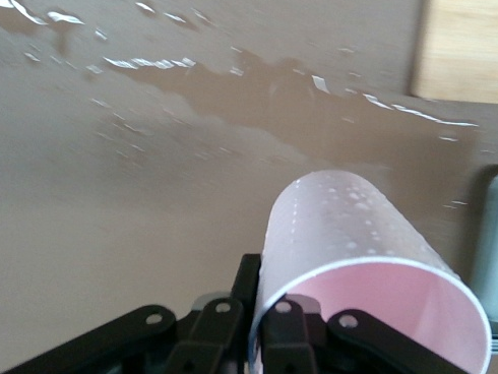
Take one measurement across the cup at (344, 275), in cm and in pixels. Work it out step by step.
Actual size ≈ 6.3 cm
Edges: (260, 276), (456, 274)
Size in the image = sqrt((456 - 260)^2 + (276 - 274)^2) = 196 px
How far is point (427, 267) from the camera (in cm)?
11.4
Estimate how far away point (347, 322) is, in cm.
10.9
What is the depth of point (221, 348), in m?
0.092
